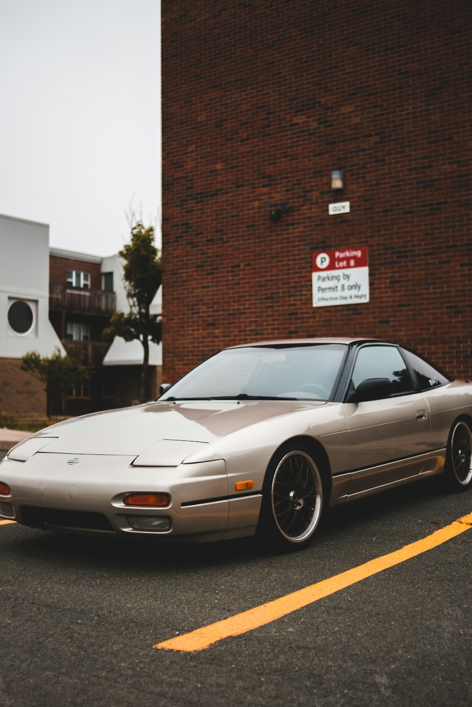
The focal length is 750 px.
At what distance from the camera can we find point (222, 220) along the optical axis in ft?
42.8

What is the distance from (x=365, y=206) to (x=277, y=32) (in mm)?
3516

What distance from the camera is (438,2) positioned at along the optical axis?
11175 mm

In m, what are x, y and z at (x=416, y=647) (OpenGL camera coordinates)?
(0.66, -1.09, -2.78)

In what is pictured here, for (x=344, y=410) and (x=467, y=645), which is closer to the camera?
(x=467, y=645)

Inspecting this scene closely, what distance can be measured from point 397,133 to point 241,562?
29.5 feet

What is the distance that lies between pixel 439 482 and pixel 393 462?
1092 millimetres

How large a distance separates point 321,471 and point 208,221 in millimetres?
9361

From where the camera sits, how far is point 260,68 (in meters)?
12.7

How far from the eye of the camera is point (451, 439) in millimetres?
5895

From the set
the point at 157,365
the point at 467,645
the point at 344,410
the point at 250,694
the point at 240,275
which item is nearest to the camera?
the point at 250,694

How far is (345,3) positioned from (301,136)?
84.5 inches

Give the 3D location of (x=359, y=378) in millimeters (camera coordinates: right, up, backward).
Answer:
(849, -174, -5171)

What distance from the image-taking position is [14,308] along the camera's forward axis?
32.6 m

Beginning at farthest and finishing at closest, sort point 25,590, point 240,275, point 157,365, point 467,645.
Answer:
1. point 157,365
2. point 240,275
3. point 25,590
4. point 467,645

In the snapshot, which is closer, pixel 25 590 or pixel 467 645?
pixel 467 645

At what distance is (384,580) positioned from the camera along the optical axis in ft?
12.0

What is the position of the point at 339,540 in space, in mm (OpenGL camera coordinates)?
(623, -1131, -4551)

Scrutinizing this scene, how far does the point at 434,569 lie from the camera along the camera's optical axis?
12.6 feet

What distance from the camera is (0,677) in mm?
2513

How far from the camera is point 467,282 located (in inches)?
428

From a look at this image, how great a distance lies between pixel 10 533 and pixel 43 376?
2588cm

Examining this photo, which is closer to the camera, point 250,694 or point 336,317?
point 250,694
